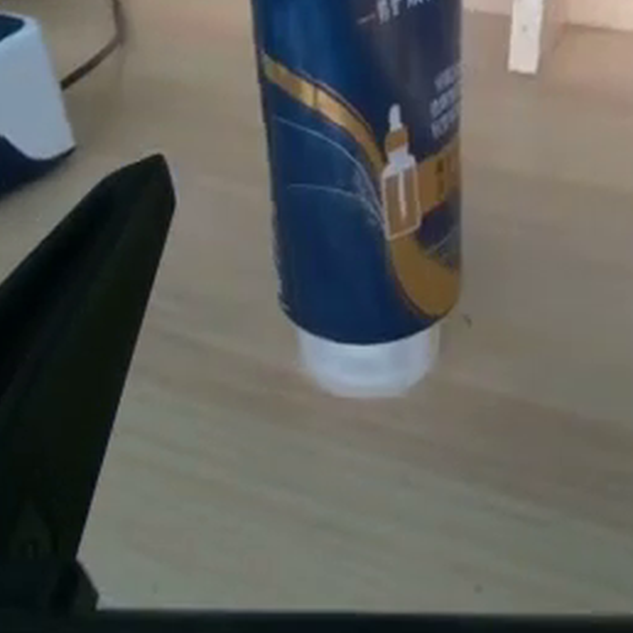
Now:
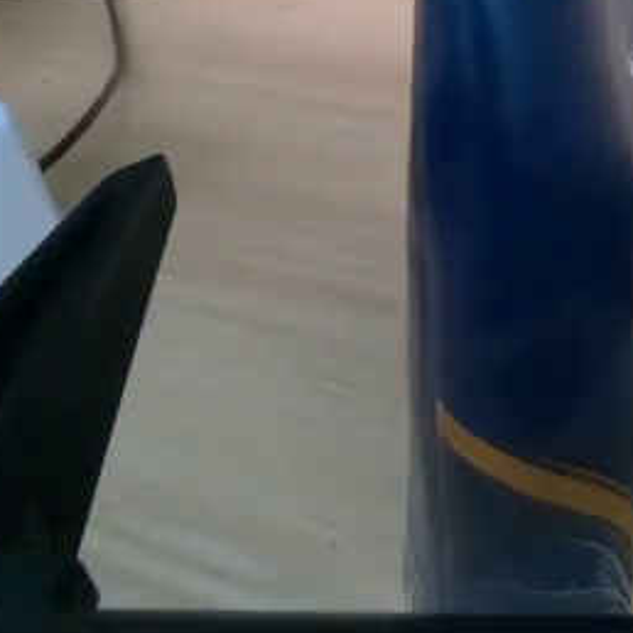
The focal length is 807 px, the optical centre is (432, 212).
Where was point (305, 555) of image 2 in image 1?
[222, 312]
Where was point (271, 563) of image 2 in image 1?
[198, 315]
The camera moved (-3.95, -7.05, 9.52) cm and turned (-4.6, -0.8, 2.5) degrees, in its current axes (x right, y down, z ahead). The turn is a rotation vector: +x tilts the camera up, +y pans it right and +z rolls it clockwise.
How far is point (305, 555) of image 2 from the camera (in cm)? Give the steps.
In image 1: (222, 312)
Lens distortion: small
With the camera's turn undone = (222, 312) rotated by (4.6, 0.8, -2.5) degrees = (239, 255)
Disparity in y = 255 - 555 = -300 px
Pixels from centre = 255 - 212 = 43 px
Depth = (focal length · move down - pixels from centre · move ahead) / disparity = (807 · (-7.05) - 43 · 9.52) / (-300) = (-5689.35 - 409.36) / (-300) = -6098.71 / (-300) = 20.3 cm
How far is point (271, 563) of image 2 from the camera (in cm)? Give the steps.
In image 1: (198, 315)
Lens distortion: small
With the camera's turn undone = (198, 315) rotated by (4.6, 0.8, -2.5) degrees = (215, 259)
Disparity in y = 259 - 563 = -304 px
Pixels from centre = 259 - 212 = 47 px
Depth = (focal length · move down - pixels from centre · move ahead) / disparity = (807 · (-7.05) - 47 · 9.52) / (-304) = (-5689.35 - 447.44) / (-304) = -6136.79 / (-304) = 20.2 cm
